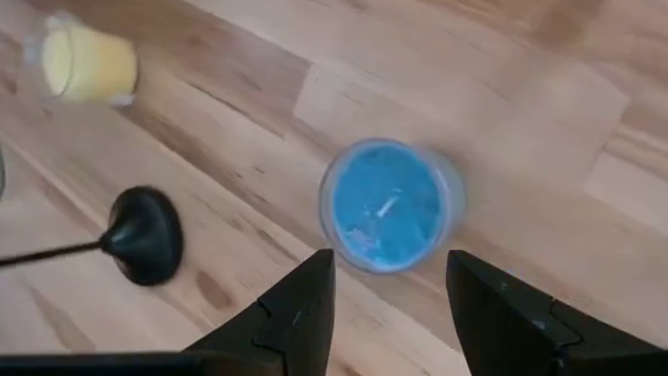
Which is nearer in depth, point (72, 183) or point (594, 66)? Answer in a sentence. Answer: That would be point (594, 66).
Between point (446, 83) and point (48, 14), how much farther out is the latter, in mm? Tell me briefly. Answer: About 150 mm further away.
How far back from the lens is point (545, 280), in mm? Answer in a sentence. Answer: It's 164 mm away.
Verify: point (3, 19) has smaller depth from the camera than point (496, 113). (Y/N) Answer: N
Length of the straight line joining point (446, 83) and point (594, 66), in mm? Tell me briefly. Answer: Approximately 58 mm.
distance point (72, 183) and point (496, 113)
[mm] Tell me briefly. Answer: ~322 mm
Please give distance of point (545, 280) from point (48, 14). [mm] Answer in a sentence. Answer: The distance is about 394 mm.
